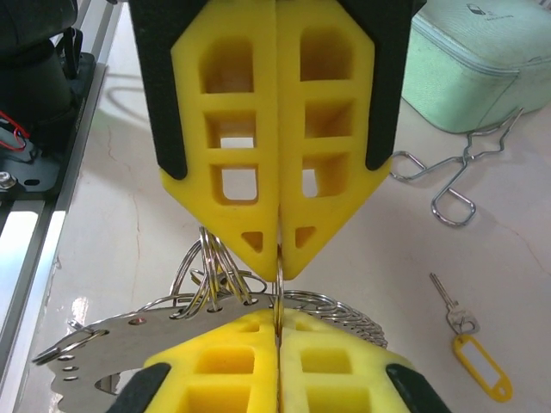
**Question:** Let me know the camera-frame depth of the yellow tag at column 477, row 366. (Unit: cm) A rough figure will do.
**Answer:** It's about 24 centimetres away.

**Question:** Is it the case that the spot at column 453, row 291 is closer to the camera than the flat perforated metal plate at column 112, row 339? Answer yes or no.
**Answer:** no

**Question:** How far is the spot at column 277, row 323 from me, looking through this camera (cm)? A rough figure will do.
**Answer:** The depth is 8 centimetres.

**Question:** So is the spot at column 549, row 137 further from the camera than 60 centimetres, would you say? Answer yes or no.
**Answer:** no

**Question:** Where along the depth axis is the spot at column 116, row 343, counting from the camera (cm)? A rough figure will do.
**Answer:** That's 10 centimetres.

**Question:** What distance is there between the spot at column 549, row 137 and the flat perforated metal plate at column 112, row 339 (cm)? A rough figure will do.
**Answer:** My estimate is 56 centimetres.

